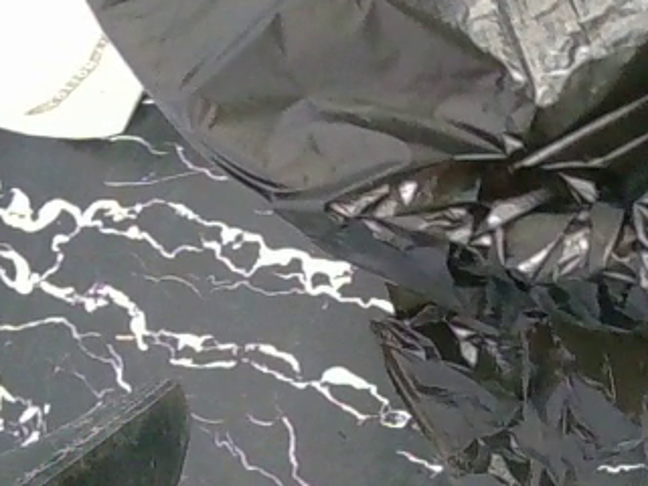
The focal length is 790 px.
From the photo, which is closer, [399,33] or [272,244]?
[399,33]

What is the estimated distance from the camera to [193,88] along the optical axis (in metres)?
0.141

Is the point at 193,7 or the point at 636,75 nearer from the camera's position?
the point at 636,75

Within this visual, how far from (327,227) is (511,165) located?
31 mm

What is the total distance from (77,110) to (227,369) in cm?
17.5

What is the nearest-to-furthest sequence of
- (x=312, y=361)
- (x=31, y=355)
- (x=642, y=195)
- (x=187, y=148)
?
1. (x=642, y=195)
2. (x=312, y=361)
3. (x=187, y=148)
4. (x=31, y=355)

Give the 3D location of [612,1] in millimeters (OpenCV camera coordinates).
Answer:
(39, -33, 105)

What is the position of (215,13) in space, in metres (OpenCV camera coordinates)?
(-0.018, -0.039, 0.141)

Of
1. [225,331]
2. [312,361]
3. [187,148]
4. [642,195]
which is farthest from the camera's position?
[187,148]

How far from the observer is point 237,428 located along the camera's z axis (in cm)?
44.3

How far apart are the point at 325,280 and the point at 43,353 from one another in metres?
0.204

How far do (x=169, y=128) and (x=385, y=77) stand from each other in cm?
39.0

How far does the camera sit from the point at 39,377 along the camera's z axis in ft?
1.696

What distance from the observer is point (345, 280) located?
1.395 ft

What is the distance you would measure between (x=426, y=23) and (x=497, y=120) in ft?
0.058

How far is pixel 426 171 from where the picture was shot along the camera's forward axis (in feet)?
0.385

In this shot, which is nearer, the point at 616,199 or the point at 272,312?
the point at 616,199

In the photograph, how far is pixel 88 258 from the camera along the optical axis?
511mm

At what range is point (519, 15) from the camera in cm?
11.0

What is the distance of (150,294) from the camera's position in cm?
48.5

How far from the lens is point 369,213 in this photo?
0.120 metres

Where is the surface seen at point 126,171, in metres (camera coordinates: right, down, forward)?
(-0.119, -0.043, 0.507)

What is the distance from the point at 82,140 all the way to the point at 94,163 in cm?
1.9
